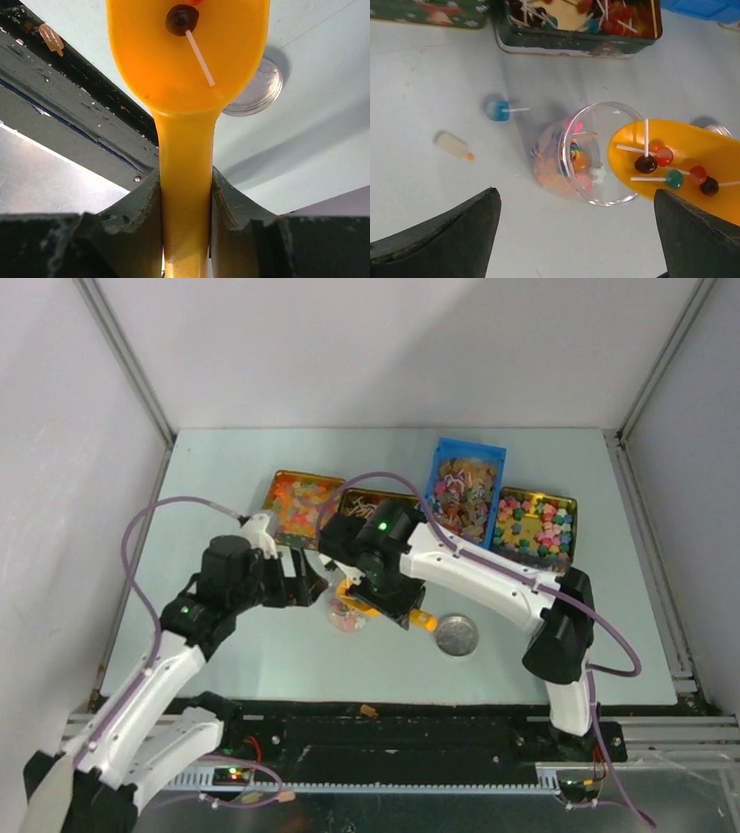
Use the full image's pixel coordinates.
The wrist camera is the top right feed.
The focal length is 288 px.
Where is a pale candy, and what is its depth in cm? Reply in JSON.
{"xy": [454, 145], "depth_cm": 26.6}
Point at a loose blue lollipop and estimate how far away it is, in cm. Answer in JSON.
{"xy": [497, 110], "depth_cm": 28.0}
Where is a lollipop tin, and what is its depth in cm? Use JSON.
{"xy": [581, 21], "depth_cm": 32.4}
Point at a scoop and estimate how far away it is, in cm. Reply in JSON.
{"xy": [707, 174], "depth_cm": 22.1}
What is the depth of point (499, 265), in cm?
27.9
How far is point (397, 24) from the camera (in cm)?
25.3
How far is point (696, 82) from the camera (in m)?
0.404
